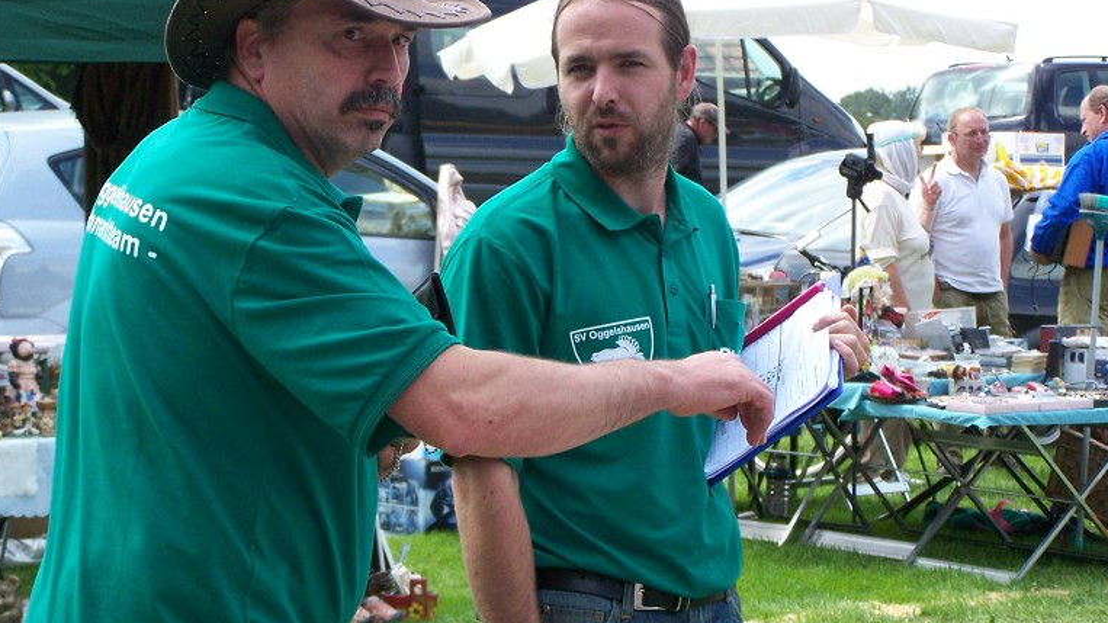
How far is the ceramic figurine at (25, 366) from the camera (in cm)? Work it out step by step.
Edges: (20, 337), (25, 403)
Physical size ≈ 29.3 cm
Size in the image = √((25 - 20)² + (403 - 337)²) = 66 px
Focal length ≈ 1670 px
Distance = focal length × physical size / size in the image = 1670 × 29.3 / 66 = 741.4 cm
